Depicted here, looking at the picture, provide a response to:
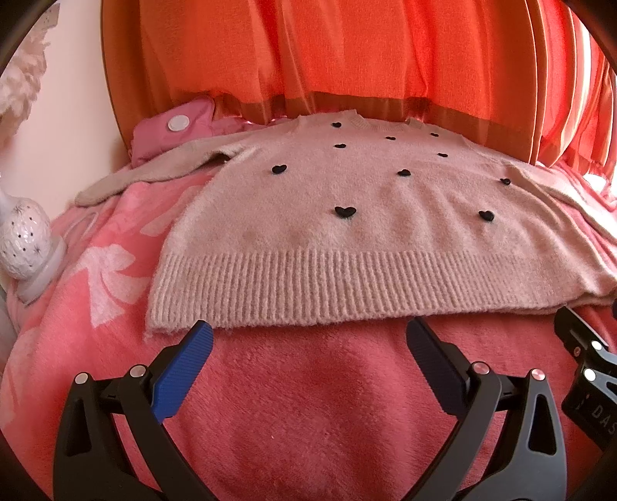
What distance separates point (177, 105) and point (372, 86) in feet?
1.533

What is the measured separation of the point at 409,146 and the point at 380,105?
18.5 centimetres

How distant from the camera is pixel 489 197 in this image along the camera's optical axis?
228 millimetres

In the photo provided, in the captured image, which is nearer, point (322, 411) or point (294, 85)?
point (322, 411)

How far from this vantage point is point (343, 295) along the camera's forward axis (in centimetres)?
14.1

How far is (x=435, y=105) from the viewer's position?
0.431 metres

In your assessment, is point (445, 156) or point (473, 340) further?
point (445, 156)

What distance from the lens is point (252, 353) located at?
12.3cm

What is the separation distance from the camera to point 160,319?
0.121m

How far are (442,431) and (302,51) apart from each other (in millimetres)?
607

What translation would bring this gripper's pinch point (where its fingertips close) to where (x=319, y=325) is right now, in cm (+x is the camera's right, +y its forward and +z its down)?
(0.7, 0.3, 0.7)

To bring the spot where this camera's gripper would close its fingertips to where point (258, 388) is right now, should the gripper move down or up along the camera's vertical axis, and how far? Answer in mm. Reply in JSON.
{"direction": "down", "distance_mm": 36}

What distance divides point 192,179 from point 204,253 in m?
0.210

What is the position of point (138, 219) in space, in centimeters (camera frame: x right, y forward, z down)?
(-21.5, 24.3, -4.3)

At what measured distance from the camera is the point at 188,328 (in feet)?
0.405

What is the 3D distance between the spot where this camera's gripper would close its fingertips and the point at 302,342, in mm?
16

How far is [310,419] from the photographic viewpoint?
9.4 centimetres

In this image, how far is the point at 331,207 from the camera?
0.212 meters

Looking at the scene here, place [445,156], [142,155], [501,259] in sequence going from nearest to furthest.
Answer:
[501,259] → [445,156] → [142,155]

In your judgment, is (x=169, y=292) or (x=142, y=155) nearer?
(x=169, y=292)

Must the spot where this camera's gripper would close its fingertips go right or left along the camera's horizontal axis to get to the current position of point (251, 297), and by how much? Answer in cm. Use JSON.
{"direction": "left", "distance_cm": 3.4}

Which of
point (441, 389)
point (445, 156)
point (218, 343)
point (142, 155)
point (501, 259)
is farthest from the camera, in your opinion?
point (142, 155)

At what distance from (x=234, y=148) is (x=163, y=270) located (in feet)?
0.892

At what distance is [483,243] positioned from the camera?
169mm

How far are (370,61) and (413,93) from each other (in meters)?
0.150

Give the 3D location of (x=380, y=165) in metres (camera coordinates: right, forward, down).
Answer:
(0.096, 0.293, -0.117)

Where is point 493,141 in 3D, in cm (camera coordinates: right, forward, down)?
(45.7, 40.5, -27.5)
